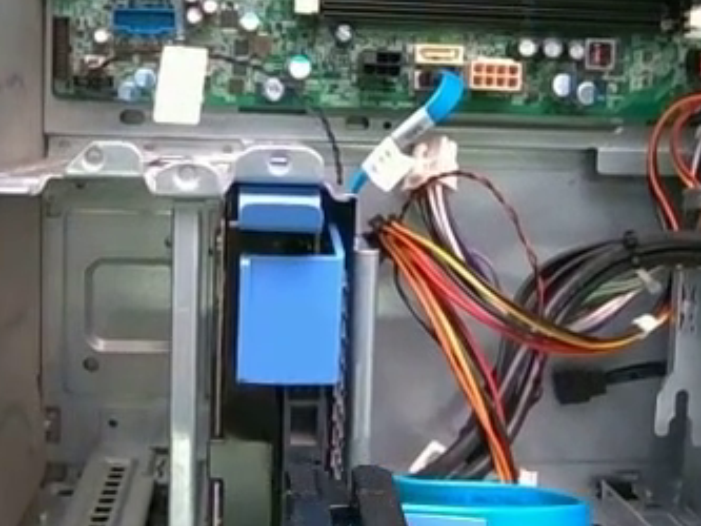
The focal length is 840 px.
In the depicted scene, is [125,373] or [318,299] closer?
[318,299]

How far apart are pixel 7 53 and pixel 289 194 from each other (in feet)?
0.447

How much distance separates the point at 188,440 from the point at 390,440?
177 millimetres

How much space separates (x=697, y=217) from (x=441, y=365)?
0.365 ft

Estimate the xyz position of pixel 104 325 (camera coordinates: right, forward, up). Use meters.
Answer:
(-0.096, 0.322, -0.024)

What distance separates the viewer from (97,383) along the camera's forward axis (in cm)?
32.5

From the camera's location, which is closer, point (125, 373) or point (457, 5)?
point (457, 5)

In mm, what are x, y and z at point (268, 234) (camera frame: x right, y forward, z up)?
(-17, 168, 6)

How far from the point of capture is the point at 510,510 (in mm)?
181

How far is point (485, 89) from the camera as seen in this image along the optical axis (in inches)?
12.25

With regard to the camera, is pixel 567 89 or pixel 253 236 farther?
pixel 567 89

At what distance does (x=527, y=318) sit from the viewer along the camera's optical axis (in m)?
0.263

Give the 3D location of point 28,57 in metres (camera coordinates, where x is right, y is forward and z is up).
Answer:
(-0.111, 0.273, 0.070)

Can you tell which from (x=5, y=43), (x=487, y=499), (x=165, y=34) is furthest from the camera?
(x=165, y=34)

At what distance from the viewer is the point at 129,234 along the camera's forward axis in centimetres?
31.7

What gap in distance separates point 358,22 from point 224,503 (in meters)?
0.184

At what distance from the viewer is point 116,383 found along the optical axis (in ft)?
1.070

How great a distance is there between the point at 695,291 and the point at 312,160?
0.585 ft

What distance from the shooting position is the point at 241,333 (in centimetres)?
16.8

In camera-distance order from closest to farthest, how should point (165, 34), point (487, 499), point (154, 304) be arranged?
point (487, 499)
point (165, 34)
point (154, 304)

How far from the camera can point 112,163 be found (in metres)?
0.160

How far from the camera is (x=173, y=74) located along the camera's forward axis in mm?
238

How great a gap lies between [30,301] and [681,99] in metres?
0.243
